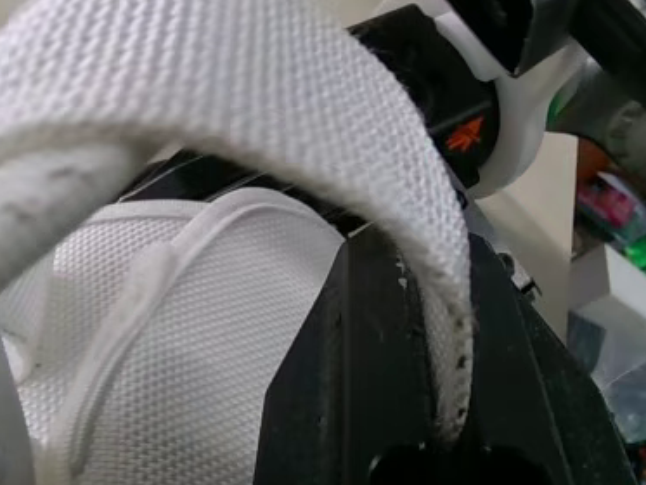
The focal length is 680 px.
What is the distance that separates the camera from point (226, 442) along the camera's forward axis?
0.10m

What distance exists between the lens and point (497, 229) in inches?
12.29

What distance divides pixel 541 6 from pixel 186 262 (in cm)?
7.9

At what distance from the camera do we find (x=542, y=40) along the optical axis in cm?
13.5

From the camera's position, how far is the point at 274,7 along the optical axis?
0.193ft

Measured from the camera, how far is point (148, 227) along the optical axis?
12.4 cm

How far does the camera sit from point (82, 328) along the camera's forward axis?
110 mm

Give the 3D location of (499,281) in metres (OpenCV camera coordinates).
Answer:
(0.019, 0.004, 0.075)

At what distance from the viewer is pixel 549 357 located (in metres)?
0.07

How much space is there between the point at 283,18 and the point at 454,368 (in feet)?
0.12

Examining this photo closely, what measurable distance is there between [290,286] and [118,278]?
0.101 feet

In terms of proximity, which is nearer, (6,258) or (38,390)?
(6,258)

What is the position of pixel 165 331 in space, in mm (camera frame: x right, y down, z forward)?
(-24, 13, 106)

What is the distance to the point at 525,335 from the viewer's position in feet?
0.22

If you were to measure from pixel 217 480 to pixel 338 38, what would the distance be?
62 mm

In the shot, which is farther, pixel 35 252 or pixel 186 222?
pixel 186 222

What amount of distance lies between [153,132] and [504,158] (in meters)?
0.15

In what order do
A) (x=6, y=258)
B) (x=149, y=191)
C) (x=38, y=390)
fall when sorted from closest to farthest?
(x=6, y=258) → (x=38, y=390) → (x=149, y=191)

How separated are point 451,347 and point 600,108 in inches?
7.42

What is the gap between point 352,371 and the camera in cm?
6.3

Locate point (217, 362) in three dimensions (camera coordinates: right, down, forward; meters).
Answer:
(-0.016, 0.018, 0.108)

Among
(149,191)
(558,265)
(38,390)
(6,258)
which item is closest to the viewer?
(6,258)

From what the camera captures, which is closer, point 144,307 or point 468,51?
point 144,307
